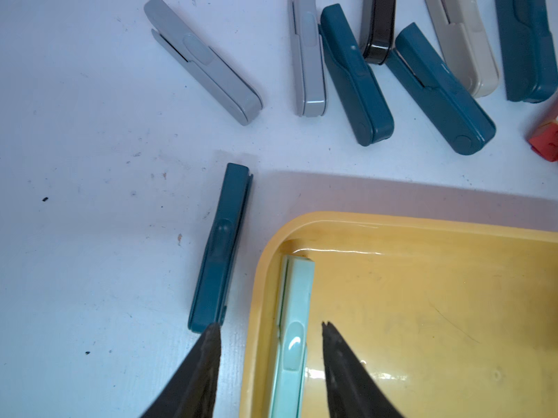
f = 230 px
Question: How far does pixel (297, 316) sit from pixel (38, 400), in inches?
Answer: about 9.3 inches

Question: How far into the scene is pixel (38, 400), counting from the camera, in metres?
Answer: about 0.196 metres

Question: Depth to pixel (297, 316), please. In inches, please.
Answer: about 7.5 inches

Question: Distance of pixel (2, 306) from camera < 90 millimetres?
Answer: no

